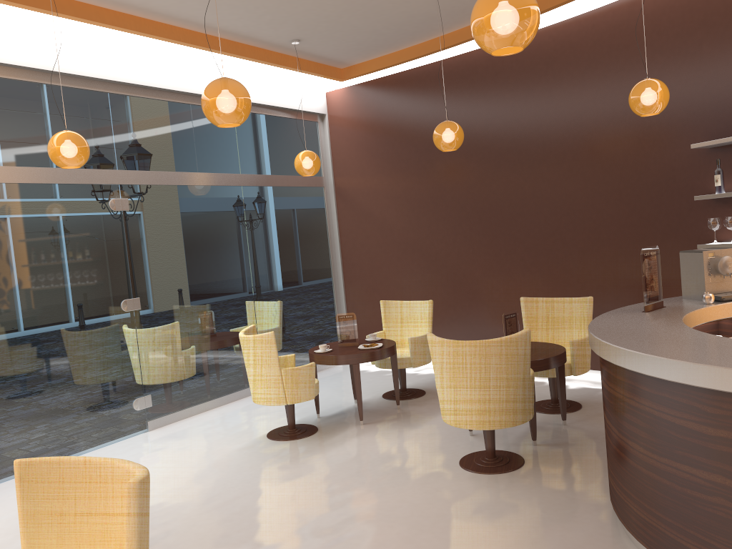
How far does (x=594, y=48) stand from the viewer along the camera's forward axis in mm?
6389

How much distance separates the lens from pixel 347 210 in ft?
28.9

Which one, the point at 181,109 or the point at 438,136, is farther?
the point at 181,109

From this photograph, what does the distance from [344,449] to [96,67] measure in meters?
4.25

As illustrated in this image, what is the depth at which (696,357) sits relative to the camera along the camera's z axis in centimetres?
273

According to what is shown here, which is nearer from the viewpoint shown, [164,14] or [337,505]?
[337,505]

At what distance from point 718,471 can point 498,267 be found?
4.92 m

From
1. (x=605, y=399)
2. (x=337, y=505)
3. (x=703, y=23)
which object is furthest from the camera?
(x=703, y=23)

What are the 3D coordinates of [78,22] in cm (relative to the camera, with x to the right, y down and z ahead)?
(-254, -223, 561)

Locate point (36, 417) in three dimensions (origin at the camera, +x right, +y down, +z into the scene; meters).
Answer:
(-2.88, 1.25, 5.54)

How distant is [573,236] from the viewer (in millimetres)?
6797

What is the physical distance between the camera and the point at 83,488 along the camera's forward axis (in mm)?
2486

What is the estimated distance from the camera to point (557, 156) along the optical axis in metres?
6.83

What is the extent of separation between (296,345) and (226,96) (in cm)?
497

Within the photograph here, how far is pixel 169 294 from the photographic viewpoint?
6697mm

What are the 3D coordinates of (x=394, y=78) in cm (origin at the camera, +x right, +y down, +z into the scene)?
(36, -251, 814)

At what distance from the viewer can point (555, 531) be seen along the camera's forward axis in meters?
3.57

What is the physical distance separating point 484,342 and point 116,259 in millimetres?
3836

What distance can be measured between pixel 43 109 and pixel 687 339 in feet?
18.0

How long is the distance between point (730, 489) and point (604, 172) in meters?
4.40

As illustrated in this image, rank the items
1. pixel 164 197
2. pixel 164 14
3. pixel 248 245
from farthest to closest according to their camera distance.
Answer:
pixel 248 245, pixel 164 197, pixel 164 14

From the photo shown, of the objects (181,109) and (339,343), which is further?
(181,109)

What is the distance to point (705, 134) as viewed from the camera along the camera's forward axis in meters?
5.59
